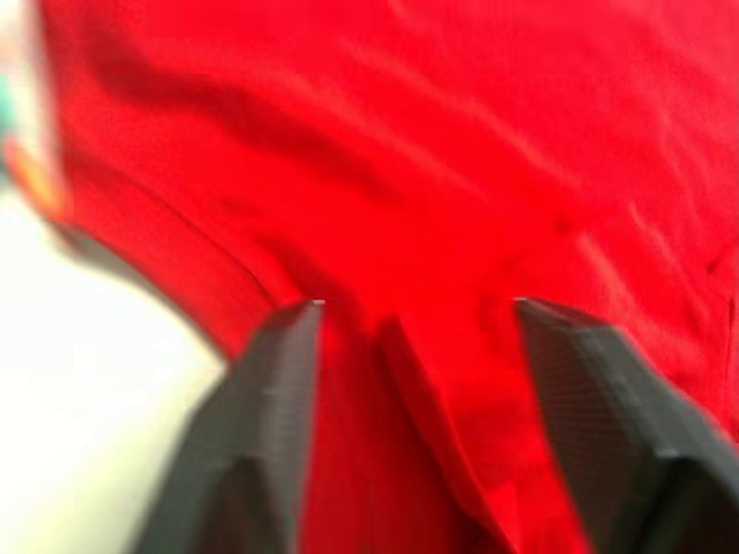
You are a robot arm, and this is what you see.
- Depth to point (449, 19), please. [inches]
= 6.2
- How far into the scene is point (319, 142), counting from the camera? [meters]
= 0.124
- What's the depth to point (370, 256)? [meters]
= 0.121
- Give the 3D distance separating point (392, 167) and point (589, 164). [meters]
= 0.077
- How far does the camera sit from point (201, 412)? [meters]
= 0.064
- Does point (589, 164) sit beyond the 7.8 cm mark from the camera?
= Yes.
